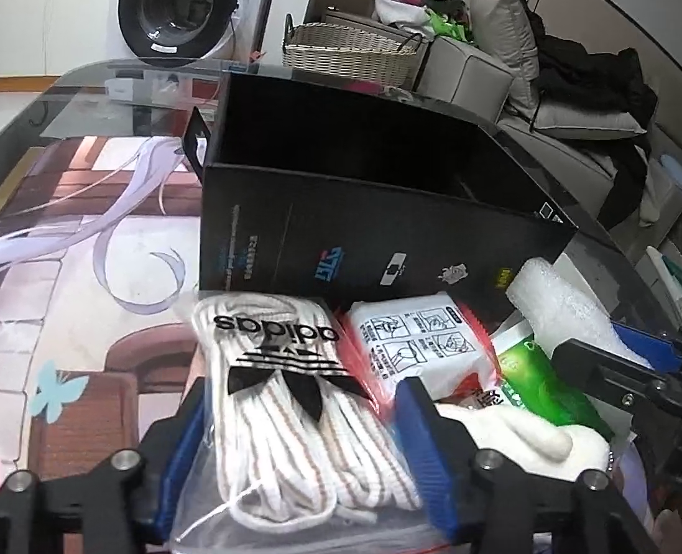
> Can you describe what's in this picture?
An open black box stands on a table with a printed mat, with a bag of white cord, some small packets and a piece of white foam in front of it, and a sofa and a wicker basket in the background.
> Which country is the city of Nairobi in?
Kenya
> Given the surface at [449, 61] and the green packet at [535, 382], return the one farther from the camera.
The surface at [449, 61].
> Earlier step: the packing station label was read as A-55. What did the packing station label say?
The packing station label said A-55.
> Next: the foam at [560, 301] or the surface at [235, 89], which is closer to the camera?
The foam at [560, 301].
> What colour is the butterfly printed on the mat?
The butterfly is light blue.
